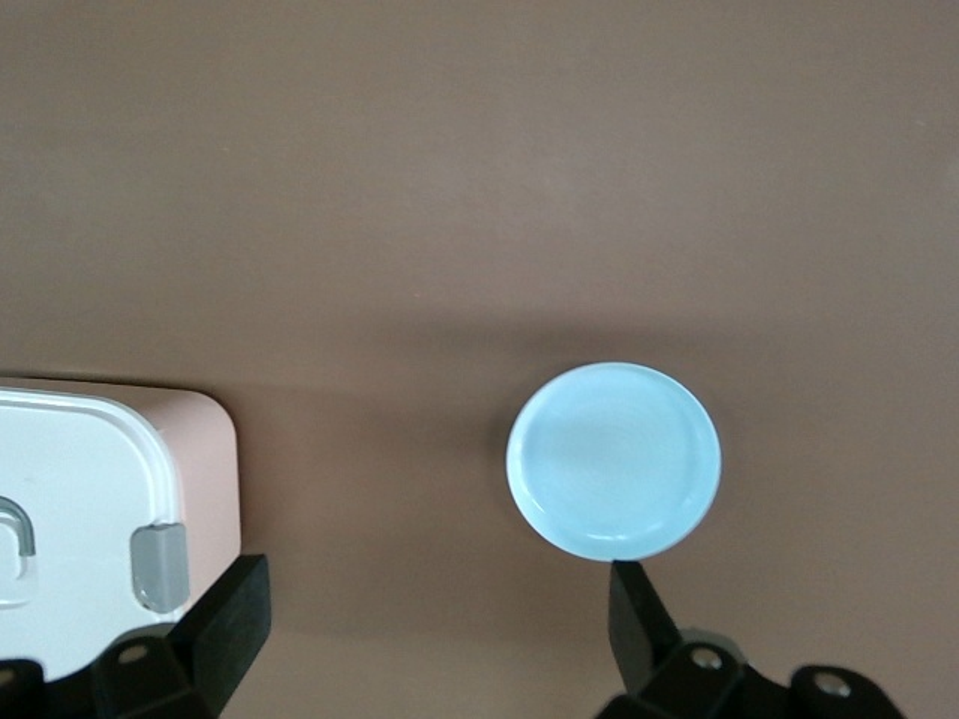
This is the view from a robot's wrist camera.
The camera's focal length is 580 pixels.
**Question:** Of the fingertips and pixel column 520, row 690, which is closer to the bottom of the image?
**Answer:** pixel column 520, row 690

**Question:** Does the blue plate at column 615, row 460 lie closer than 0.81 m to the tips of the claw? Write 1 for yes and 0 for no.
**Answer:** 1

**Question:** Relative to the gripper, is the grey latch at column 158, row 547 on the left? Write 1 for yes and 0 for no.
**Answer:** 1

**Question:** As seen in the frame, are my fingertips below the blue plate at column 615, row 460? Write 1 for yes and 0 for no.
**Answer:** 1

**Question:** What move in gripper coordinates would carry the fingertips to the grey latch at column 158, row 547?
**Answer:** 0.216 m to the left, then 0.098 m down, then 0.232 m forward

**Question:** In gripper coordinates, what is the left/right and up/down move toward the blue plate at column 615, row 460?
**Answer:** 0.132 m to the right, then 0.069 m down

